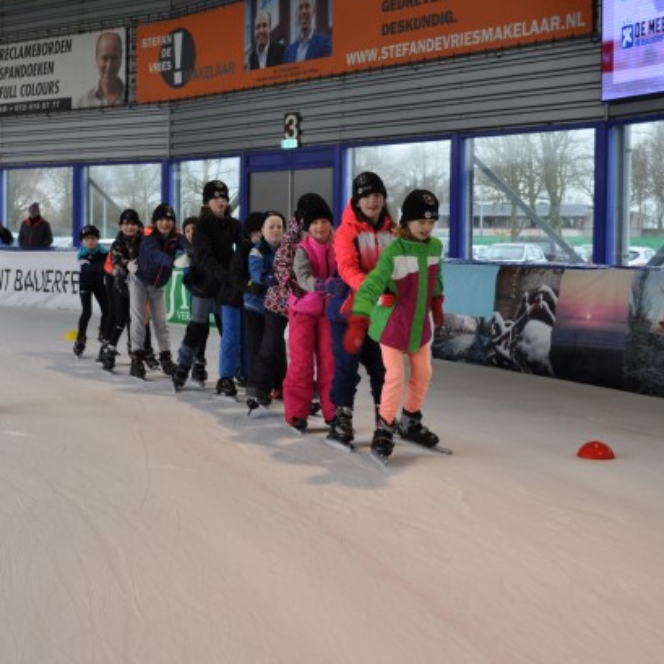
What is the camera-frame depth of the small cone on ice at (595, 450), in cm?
552.3
